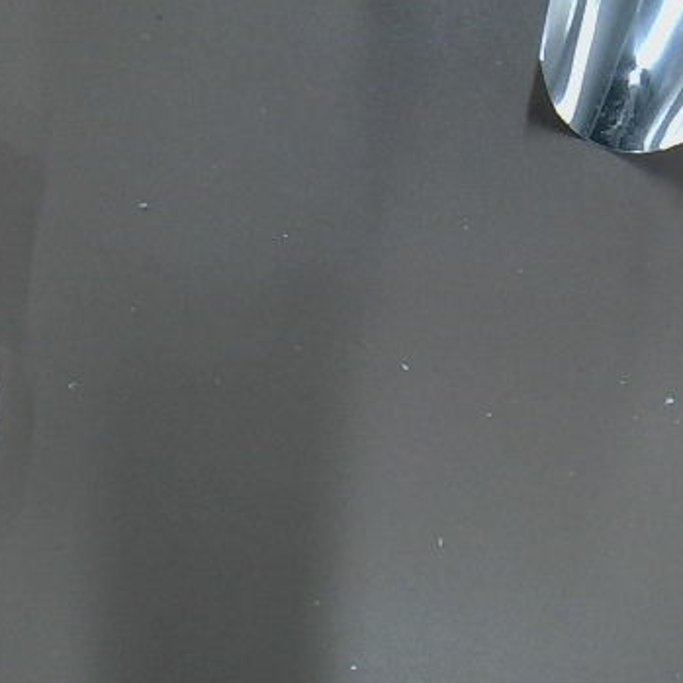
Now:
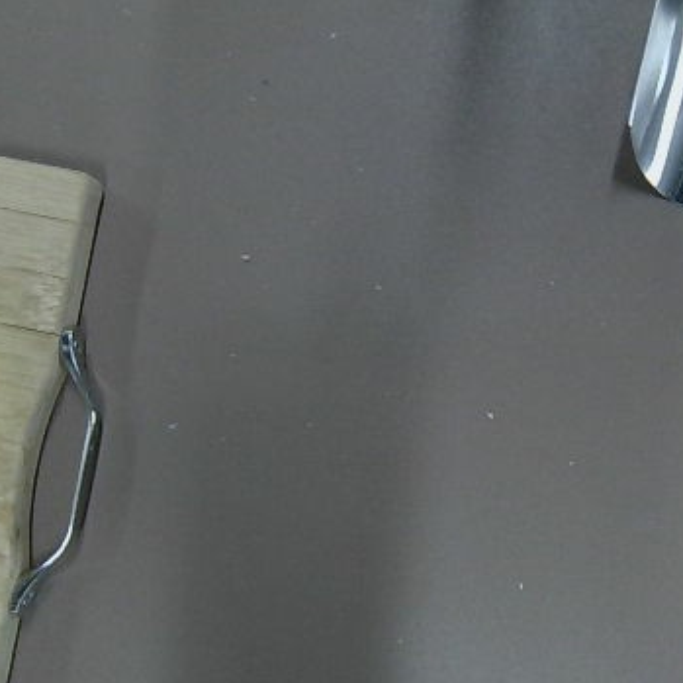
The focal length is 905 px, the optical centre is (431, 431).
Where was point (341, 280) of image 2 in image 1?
[246, 228]
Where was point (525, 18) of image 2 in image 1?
out of view
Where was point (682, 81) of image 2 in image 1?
[592, 17]
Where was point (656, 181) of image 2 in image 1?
[570, 119]
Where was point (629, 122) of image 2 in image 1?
[540, 58]
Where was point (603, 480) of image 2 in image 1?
[523, 431]
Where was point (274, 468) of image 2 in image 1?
[181, 427]
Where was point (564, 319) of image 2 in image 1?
[479, 266]
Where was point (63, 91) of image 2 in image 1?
out of view
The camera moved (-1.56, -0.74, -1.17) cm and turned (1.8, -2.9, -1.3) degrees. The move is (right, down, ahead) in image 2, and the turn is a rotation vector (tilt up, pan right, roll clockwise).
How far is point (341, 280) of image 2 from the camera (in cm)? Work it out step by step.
Match in image 1: (246, 228)
Lens distortion: small
With the camera's turn undone = (246, 228) rotated by (-1.8, 2.9, 1.3) degrees = (299, 256)
Parallax in x = 299 - 341 = -42 px
Pixels from centre = 299 - 431 = -132 px
Depth = (focal length * move right - pixels from centre * move ahead) / parallax = (905 * (-1.56) - (-132) * (-1.17)) / (-42) = (-1411.8 - 154.44) / (-42) = -1566.24 / (-42) = 37.3 cm
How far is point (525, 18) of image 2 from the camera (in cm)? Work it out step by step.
Match in image 1: out of view, so can't triangulate
Depth ≈ 36.4 cm
